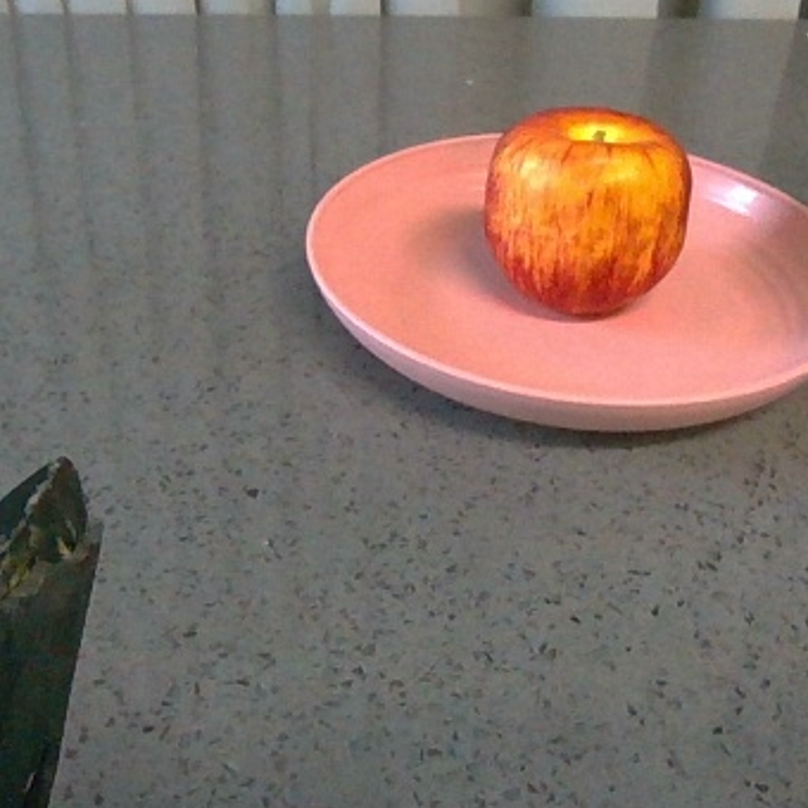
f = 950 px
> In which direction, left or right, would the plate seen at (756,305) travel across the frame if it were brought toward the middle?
left
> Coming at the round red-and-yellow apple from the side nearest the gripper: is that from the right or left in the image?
left
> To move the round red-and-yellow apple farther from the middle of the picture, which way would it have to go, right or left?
right
